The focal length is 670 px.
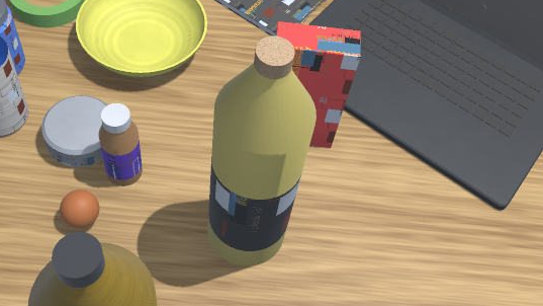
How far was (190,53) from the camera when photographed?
870 millimetres

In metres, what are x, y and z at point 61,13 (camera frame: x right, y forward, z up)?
(-0.282, 0.885, 0.186)

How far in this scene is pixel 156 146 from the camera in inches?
32.12

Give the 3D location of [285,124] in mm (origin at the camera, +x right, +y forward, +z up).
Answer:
(11, 540, 23)

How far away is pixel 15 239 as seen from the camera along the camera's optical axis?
0.734 meters

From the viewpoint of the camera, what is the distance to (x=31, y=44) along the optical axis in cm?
88.0

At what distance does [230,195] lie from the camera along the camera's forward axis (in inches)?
24.56

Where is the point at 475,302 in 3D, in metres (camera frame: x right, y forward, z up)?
(0.225, 0.752, -0.164)

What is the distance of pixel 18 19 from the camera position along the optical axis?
90.0cm

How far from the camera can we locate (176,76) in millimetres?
876

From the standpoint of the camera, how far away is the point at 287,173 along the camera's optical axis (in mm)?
590

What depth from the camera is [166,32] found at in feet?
2.983
